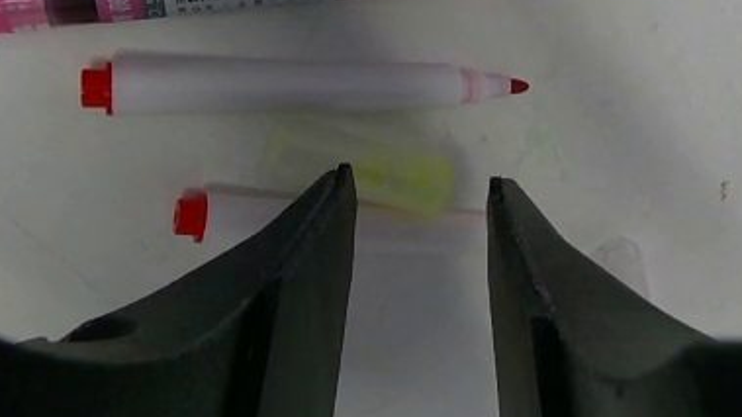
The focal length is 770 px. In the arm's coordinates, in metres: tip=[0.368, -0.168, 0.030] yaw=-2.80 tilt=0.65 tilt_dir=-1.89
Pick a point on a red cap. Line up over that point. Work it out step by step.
Red cap: pixel (94, 79)
Where the gripper would land: (387, 150)
Gap right in the image ≈ -0.055 m
Gap up in the image ≈ 0.024 m
Image right, in the arm's axes = (cos(yaw), sin(yaw)) = (cos(-2.80), sin(-2.80)) = (-0.942, -0.335)
Image up, in the arm's axes = (-sin(yaw), cos(yaw)) = (0.335, -0.942)
Move = gap right × image right + gap up × image up = -0.055 × (-0.942, -0.335) + 0.024 × (0.335, -0.942) = (0.060, -0.004) m
Target = tip + move = (0.368, -0.168) + (0.060, -0.004) = (0.428, -0.172) m
Distance to move = √(0.060² + (-0.004)²) = 0.060 m
Lined up before the move (within 0.02 m)? 0.060 ≥ 0.02, so no
